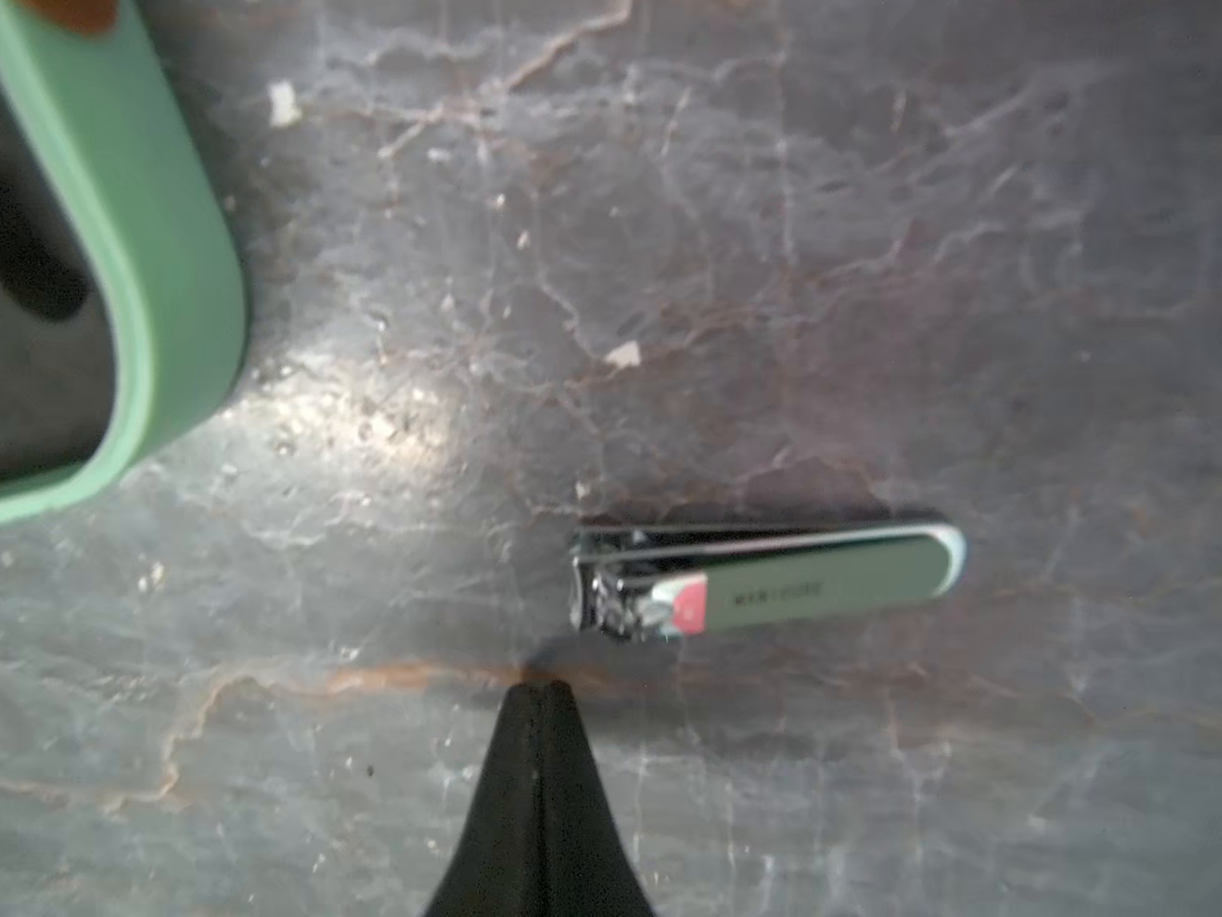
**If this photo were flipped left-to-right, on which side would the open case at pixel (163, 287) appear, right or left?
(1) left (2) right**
(2) right

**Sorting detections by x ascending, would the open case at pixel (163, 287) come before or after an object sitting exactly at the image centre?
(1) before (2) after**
(1) before

